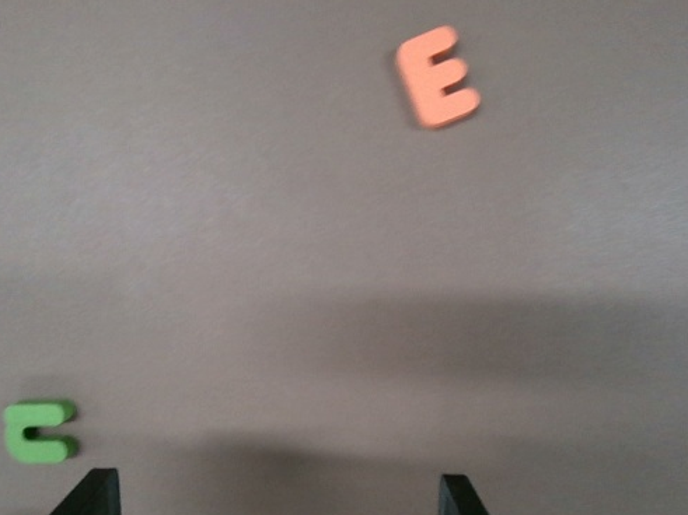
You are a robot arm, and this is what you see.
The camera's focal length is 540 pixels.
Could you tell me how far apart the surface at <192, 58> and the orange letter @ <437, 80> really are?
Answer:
9.1cm
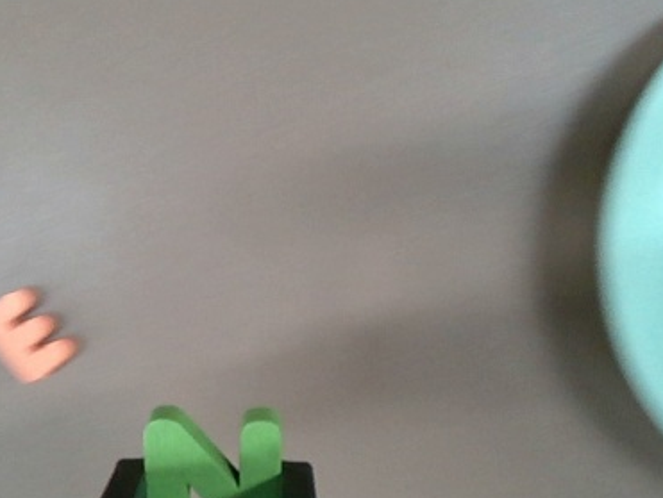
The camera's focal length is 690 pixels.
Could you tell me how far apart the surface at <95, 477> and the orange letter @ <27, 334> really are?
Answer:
6.2cm
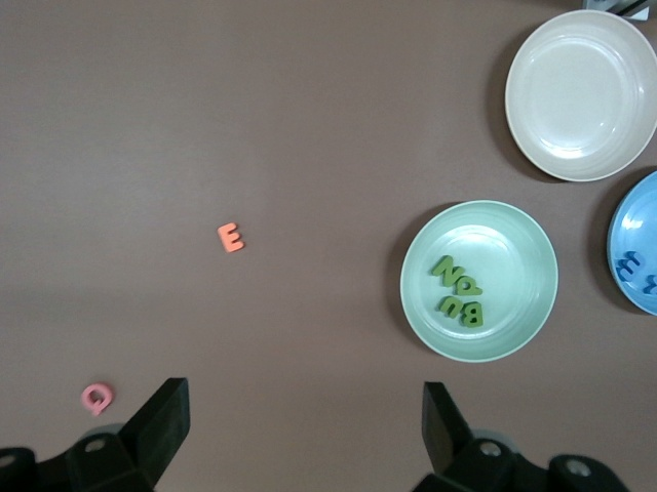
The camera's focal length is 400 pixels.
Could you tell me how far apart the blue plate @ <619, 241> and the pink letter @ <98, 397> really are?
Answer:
67.8cm
